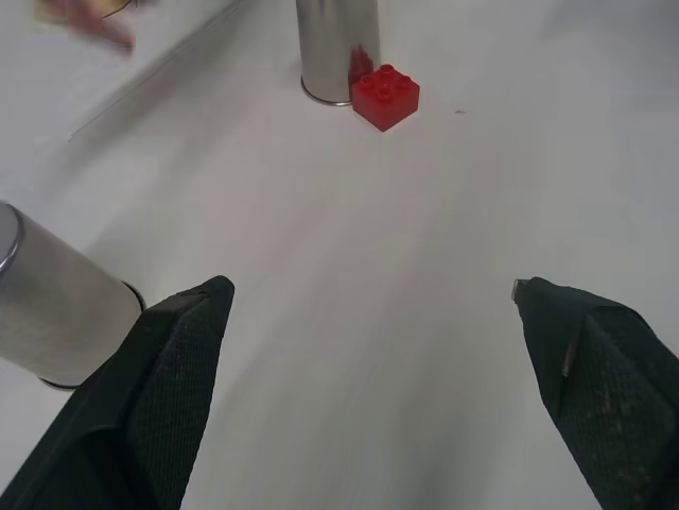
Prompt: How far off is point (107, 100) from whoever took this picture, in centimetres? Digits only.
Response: 31.8

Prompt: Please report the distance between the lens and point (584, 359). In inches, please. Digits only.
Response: 2.9

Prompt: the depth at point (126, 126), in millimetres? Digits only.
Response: 300

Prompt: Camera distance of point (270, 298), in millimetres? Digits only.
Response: 217

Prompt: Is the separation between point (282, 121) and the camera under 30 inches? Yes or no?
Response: Yes

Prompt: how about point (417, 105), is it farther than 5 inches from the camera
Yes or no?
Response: Yes

